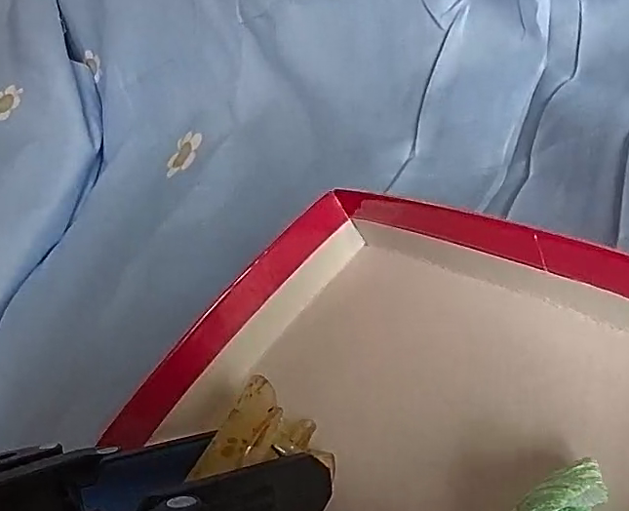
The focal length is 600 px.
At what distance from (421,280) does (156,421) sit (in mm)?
107

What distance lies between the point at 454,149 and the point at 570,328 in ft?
0.52

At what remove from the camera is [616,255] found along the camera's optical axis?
5.43 inches

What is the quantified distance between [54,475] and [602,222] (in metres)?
0.19

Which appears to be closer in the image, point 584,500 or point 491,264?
point 584,500

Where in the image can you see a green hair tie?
[560,501]

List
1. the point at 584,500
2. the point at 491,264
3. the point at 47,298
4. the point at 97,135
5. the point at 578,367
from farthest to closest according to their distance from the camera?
the point at 97,135
the point at 47,298
the point at 491,264
the point at 578,367
the point at 584,500

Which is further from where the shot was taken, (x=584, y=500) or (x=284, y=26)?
(x=284, y=26)

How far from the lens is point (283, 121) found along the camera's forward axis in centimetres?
42.6

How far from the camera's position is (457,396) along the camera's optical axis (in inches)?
6.45

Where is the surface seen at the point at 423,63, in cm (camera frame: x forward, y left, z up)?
(34.1, -5.6, 11.5)

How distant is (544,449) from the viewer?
5.35 inches

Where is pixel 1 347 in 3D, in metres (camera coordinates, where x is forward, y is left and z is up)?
(0.530, 0.313, -0.063)

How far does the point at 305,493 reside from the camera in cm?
14.7

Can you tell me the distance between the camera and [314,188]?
0.35 m

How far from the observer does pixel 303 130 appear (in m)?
0.40

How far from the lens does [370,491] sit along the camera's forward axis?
6.13 inches

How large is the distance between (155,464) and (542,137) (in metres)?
0.20
